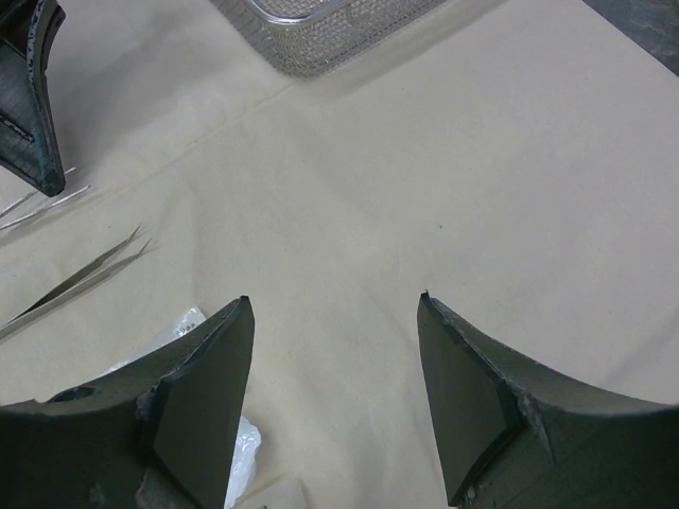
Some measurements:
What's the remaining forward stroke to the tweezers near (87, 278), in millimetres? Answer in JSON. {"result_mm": 94}
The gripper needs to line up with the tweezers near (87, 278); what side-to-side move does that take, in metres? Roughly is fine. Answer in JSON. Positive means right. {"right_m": -0.16}
